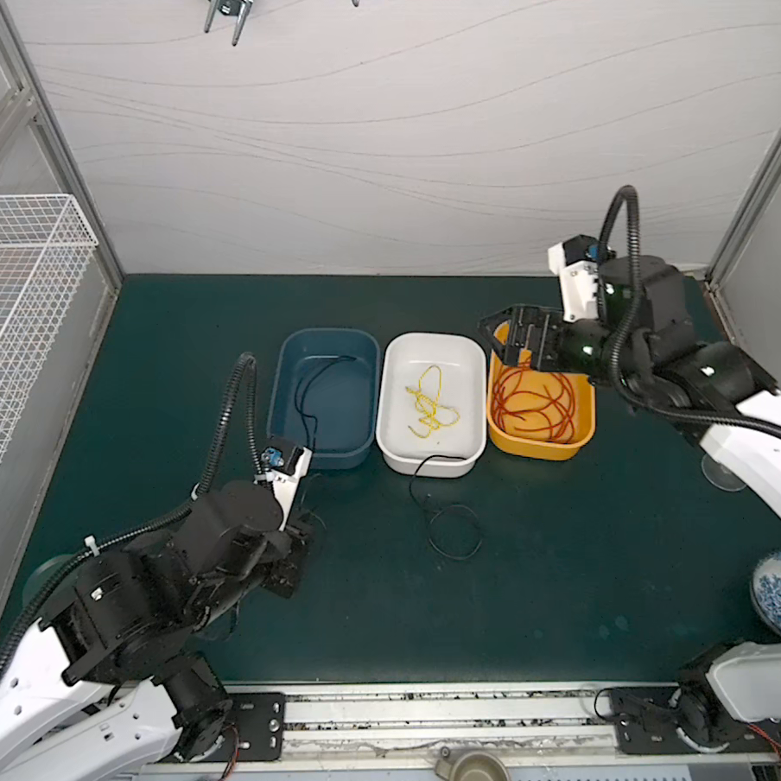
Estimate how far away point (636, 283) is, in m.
0.540
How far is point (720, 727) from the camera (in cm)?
66.2
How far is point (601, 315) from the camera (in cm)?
57.9
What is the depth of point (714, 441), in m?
0.515
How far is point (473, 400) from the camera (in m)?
1.045
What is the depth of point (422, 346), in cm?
105.0
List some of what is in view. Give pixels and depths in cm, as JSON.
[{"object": "black cable", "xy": [343, 356], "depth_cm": 110.0}, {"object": "yellow cable", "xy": [427, 396], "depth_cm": 102.3}, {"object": "blue plastic bin", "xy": [345, 364], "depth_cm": 109.8}, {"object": "aluminium base rail", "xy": [572, 726], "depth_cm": 76.1}]
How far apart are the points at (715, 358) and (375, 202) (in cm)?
71.8
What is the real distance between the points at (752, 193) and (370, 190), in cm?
67.5
